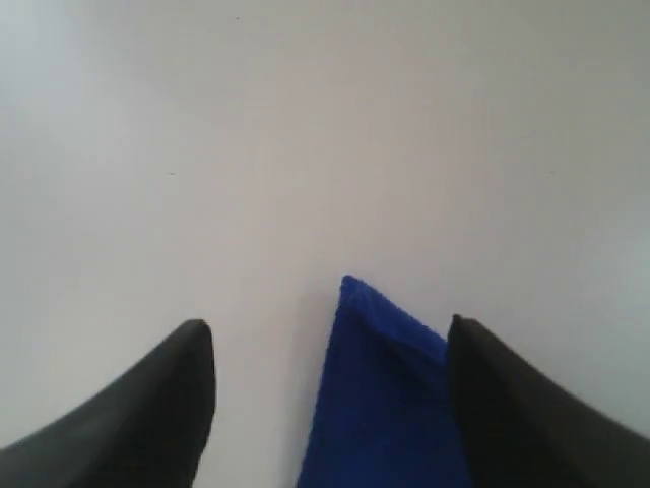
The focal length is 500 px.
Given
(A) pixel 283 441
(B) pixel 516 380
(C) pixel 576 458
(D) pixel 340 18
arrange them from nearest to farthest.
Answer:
(C) pixel 576 458 → (B) pixel 516 380 → (A) pixel 283 441 → (D) pixel 340 18

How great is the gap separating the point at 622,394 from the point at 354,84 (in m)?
0.185

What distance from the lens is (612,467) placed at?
0.062m

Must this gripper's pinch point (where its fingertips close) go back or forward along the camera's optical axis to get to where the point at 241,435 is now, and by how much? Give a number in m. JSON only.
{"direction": "forward", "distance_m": 0.067}

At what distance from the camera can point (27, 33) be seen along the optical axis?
240 mm

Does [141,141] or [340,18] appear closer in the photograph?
[141,141]

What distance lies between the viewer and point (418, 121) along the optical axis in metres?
0.253

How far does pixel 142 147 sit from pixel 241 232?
2.35 inches

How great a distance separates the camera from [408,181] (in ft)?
0.783

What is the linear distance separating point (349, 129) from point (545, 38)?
0.136 meters

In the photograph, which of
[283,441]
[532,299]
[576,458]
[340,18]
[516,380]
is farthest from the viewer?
[340,18]

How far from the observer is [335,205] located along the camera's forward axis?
0.228 metres

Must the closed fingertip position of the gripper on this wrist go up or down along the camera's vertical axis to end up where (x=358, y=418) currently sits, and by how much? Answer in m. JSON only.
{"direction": "down", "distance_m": 0.042}

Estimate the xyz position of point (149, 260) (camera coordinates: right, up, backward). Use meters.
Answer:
(-0.071, -0.016, -0.207)

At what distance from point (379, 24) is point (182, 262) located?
16.8cm

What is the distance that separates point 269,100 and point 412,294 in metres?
0.116

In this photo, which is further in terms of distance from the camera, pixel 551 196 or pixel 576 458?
pixel 551 196

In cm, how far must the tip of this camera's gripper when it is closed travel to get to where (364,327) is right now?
8.6

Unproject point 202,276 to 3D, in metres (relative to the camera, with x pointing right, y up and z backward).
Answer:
(-0.050, -0.023, -0.207)

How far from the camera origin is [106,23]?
0.248 metres

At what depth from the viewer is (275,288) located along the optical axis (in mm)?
210

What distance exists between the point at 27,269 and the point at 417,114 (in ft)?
0.619

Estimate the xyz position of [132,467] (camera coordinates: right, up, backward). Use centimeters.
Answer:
(-2.7, -3.5, -7.3)

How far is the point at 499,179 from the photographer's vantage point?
246 millimetres

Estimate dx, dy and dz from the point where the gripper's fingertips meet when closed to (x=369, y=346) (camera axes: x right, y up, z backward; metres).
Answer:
(0.017, -0.018, -0.082)

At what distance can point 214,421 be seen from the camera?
7.36 inches

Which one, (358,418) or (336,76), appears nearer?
(358,418)
